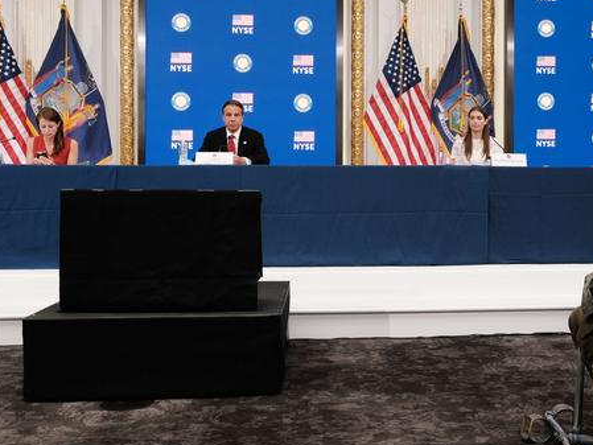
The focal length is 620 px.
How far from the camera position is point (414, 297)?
3921 mm

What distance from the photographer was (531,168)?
4135mm

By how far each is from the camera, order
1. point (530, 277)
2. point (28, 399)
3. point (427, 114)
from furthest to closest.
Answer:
point (427, 114) > point (530, 277) > point (28, 399)

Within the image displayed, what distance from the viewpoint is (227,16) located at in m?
6.92

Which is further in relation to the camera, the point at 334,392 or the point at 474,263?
the point at 474,263

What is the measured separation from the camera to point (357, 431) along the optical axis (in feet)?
7.82

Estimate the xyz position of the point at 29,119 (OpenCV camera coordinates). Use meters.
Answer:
(-2.63, -1.03, 6.27)

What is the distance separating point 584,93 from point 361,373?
18.3ft

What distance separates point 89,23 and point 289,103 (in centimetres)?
234

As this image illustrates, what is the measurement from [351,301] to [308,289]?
30cm

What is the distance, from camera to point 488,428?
2377 millimetres

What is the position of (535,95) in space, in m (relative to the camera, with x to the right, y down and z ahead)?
(2.83, -1.50, 7.10)

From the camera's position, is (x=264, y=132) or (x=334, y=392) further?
(x=264, y=132)

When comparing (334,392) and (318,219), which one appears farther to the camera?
(318,219)

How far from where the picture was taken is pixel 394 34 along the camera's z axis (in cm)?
690

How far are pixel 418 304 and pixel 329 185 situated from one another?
944mm

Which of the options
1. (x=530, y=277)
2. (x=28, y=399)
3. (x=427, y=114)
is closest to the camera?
(x=28, y=399)

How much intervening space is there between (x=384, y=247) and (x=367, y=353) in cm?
89

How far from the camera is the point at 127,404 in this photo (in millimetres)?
2721

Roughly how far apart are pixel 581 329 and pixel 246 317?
136cm

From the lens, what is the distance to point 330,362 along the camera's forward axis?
3252 millimetres

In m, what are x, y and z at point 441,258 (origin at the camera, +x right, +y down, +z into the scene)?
(0.97, 0.24, 4.09)

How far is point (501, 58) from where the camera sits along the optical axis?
7036 millimetres
